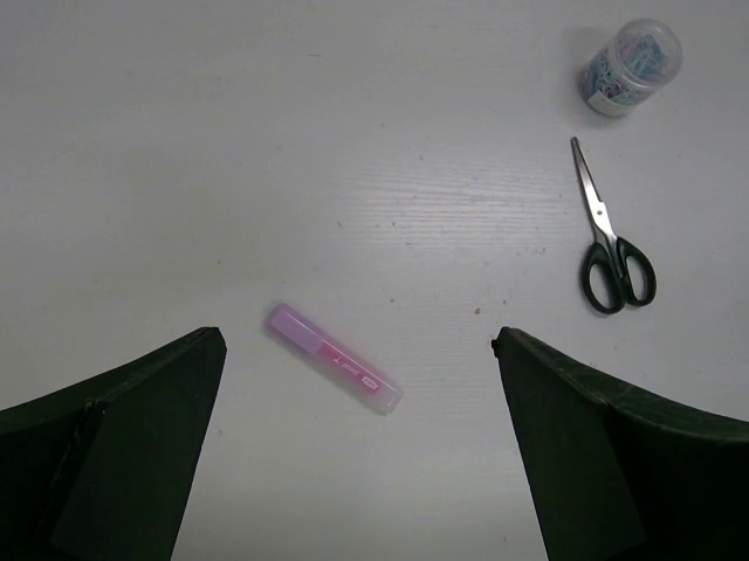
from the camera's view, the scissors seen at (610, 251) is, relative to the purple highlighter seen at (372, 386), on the right.
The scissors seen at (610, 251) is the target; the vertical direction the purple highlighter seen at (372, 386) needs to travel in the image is up.
